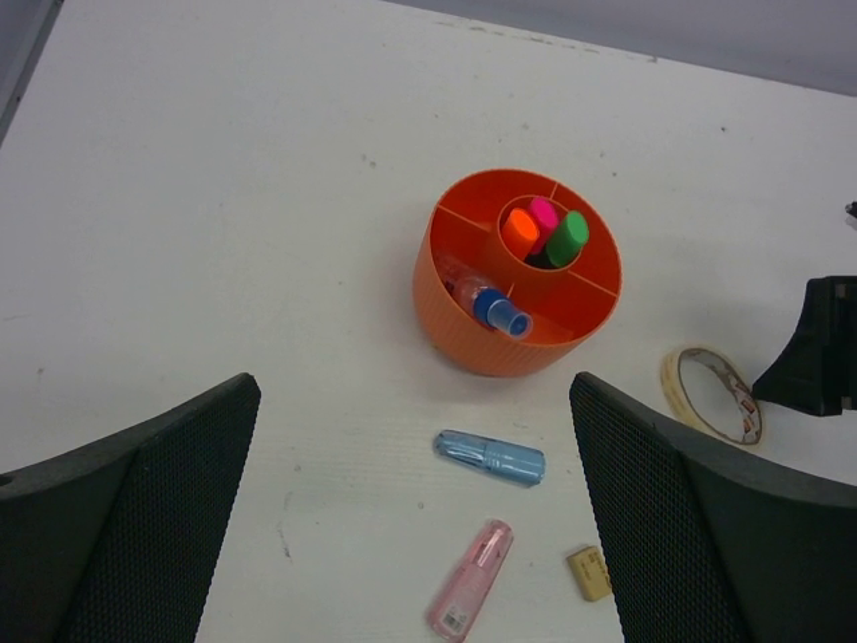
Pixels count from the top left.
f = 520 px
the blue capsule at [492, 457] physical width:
0.025 m
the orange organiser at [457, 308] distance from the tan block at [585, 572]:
0.214 m
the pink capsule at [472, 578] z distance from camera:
0.356 m
